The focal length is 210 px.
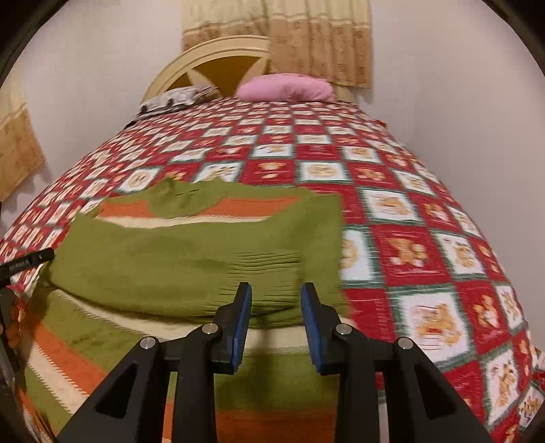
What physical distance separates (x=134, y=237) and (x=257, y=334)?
0.637 feet

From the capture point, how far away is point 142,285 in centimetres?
15.9

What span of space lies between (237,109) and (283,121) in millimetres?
423

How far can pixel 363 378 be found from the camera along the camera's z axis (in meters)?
0.049

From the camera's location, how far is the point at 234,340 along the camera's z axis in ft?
0.235

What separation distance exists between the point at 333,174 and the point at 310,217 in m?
0.155

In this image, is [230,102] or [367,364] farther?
[230,102]

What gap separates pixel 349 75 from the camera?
46.40 inches

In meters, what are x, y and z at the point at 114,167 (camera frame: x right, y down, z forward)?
(-0.478, -0.200, 0.468)

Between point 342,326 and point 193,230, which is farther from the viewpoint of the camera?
point 193,230

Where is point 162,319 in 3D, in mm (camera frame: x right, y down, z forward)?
(-95, 73, 149)

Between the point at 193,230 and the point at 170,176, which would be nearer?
the point at 193,230

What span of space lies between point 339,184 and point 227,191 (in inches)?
6.93

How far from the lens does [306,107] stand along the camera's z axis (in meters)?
0.850

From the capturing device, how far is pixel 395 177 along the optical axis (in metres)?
0.343

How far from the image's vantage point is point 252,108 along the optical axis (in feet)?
2.864

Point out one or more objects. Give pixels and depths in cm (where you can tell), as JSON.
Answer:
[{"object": "patterned pillow", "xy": [173, 98], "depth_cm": 110.8}, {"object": "pink pillow", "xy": [284, 87], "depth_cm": 94.7}, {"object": "cream headboard", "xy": [205, 57]}, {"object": "dark rod", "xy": [23, 262]}]

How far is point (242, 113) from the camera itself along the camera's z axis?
78.4 cm
